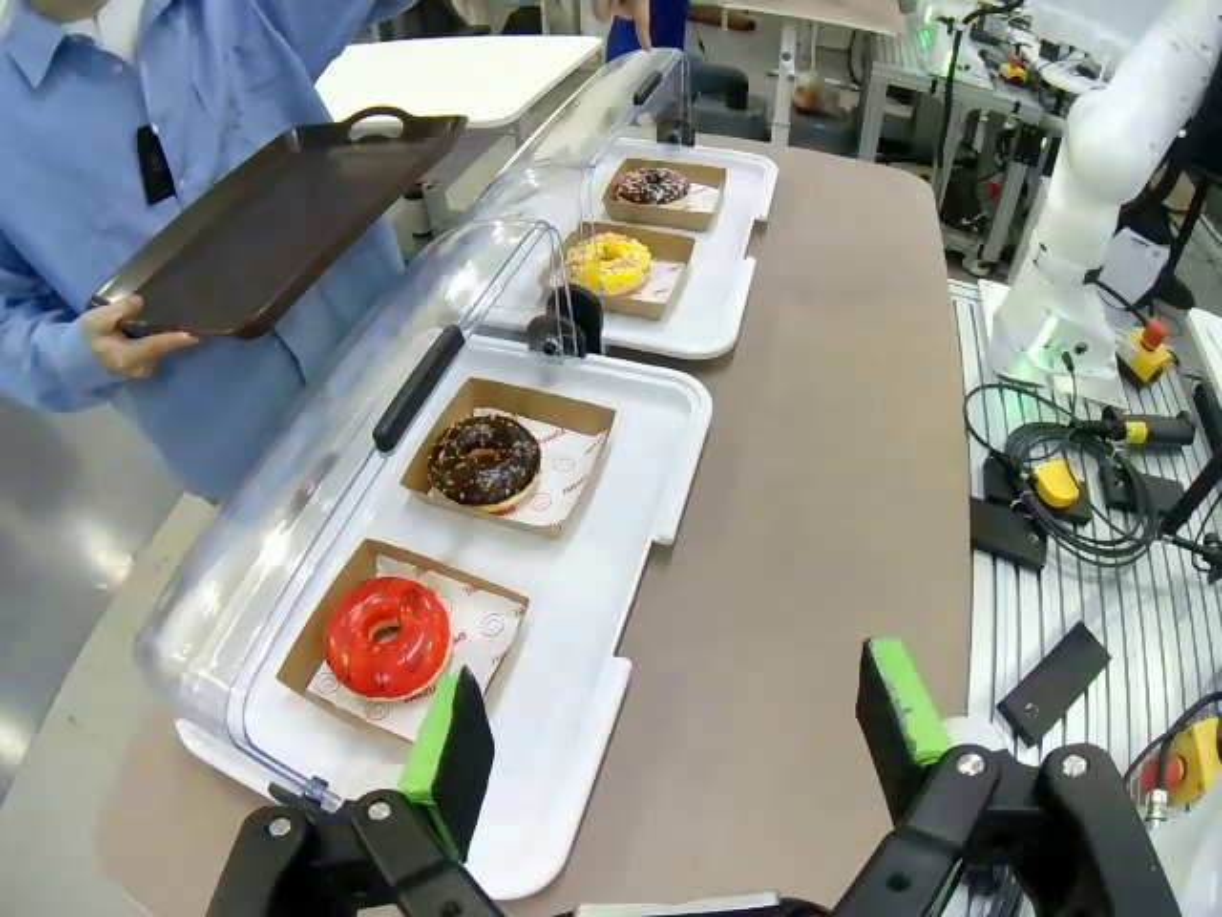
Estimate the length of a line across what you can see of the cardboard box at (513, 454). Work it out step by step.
Physical span ≈ 14.5 cm
Edges: (427, 433), (594, 475)
Span in pixels = sqrt((594 - 427)^2 + (475 - 433)^2) = 172 px
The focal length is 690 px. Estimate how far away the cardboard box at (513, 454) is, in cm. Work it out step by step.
Depth = focal length * physical span / span in pixels = 690 * 14.5 / 172 = 58.2 cm
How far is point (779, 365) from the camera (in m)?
0.66
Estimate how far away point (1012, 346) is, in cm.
88.0
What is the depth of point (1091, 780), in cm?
7.6
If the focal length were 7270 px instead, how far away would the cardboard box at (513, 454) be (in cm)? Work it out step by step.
Depth = focal length * physical span / span in pixels = 7270 * 14.5 / 172 = 612.9 cm
